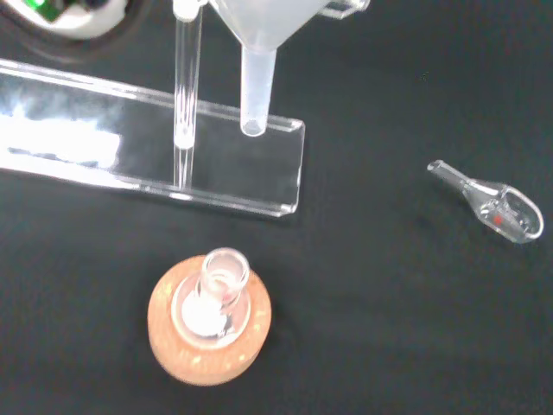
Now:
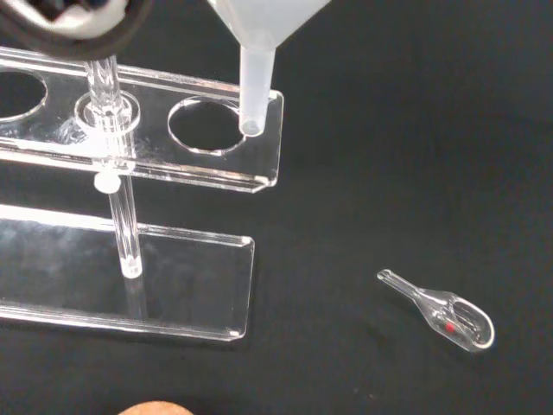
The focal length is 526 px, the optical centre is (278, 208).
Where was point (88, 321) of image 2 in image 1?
[141, 185]
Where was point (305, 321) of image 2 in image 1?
[354, 203]
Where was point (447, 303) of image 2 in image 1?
[498, 194]
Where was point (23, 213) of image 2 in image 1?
[73, 80]
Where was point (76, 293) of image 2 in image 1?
[128, 159]
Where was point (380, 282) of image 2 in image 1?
[429, 173]
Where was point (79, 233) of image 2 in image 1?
[130, 103]
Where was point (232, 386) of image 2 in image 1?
[283, 255]
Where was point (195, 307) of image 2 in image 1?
[246, 182]
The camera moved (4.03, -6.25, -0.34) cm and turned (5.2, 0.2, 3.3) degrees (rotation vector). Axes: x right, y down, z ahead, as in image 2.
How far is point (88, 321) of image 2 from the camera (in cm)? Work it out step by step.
Match in image 1: (141, 185)
Lens distortion: small
With the camera's turn undone = (141, 185) rotated by (-5.2, -0.2, -3.3) degrees = (139, 241)
Parallax in y = 241 − 321 = -80 px
Pixels from centre = 241 − 208 = 33 px
Depth = (focal length × move down − pixels from centre × move ahead) ÷ parallax = (526 × (-6.25) − 33 × (-0.34)) ÷ (-80) = (-3287.5 − (-11.22)) ÷ (-80) = -3276.28 ÷ (-80) = 41.0 cm
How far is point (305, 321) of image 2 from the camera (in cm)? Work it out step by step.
Match in image 1: (354, 203)
Lens distortion: small
With the camera's turn undone = (354, 203) rotated by (-5.2, -0.2, -3.3) degrees = (353, 246)
Parallax in y = 246 − 321 = -75 px
Pixels from centre = 246 − 208 = 38 px
Depth = (focal length × move down − pixels from centre × move ahead) ÷ parallax = (526 × (-6.25) − 38 × (-0.34)) ÷ (-75) = (-3287.5 − (-12.92)) ÷ (-75) = -3274.58 ÷ (-75) = 43.7 cm
